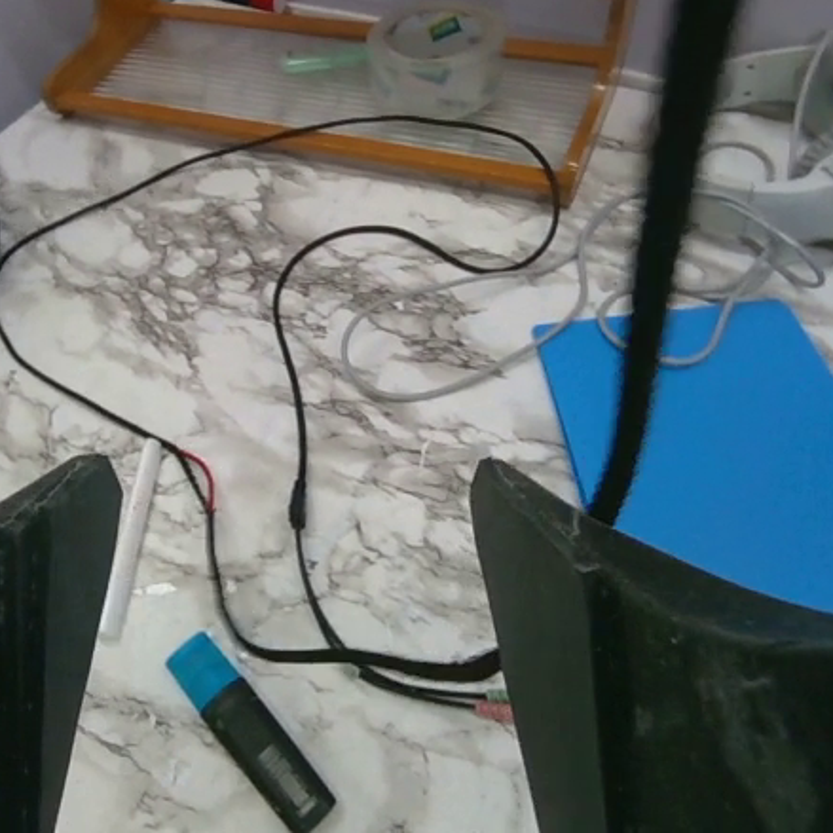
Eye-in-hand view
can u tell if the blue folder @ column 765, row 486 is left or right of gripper Hmm, right.
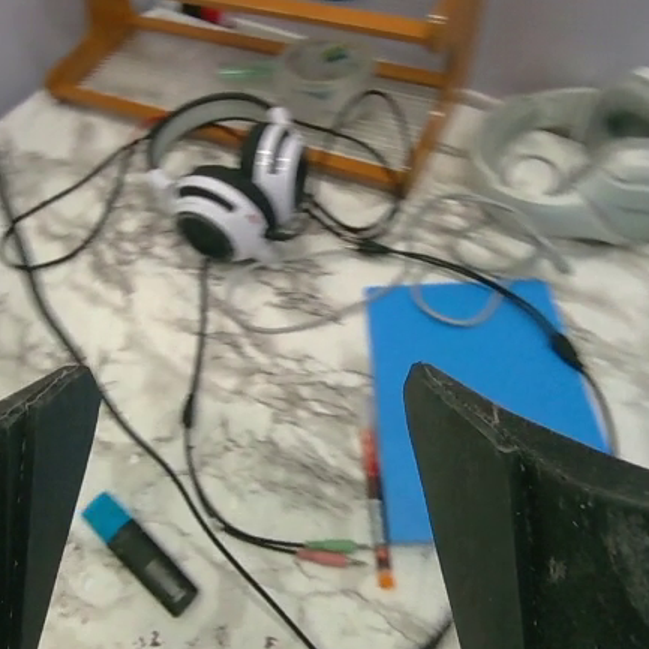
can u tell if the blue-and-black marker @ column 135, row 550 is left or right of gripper Hmm, left.
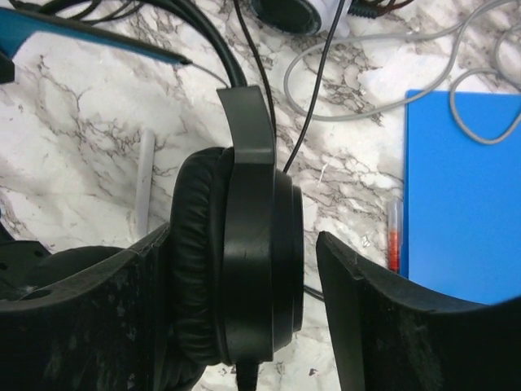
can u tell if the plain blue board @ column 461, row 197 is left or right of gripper Hmm, right.
